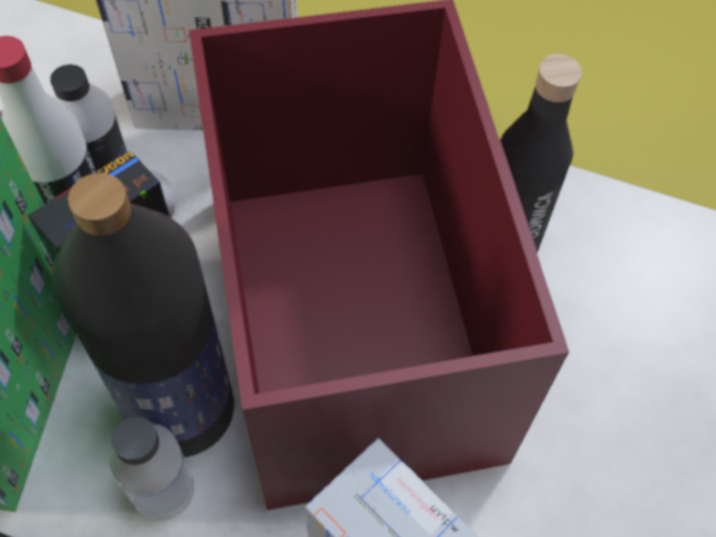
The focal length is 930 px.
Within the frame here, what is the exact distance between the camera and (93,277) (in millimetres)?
532

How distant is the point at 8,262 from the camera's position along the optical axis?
65.1cm

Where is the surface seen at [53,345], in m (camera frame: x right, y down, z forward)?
(-0.245, 0.062, 0.757)

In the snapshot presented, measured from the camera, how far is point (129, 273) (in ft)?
1.75

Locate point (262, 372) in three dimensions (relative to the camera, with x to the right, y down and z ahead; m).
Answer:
(-0.080, 0.088, 0.789)

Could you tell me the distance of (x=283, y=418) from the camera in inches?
22.38

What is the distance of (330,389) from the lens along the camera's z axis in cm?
55.0

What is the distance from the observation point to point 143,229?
533mm

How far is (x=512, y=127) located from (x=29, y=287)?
1.262 feet

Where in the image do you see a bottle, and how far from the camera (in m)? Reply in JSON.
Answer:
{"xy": [543, 143], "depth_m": 0.706}

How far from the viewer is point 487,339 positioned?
0.74m

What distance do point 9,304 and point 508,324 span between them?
1.159 feet

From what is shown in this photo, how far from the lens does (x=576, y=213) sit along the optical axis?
0.88m

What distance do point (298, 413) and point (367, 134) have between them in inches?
13.10

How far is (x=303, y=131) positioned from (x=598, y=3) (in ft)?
4.26
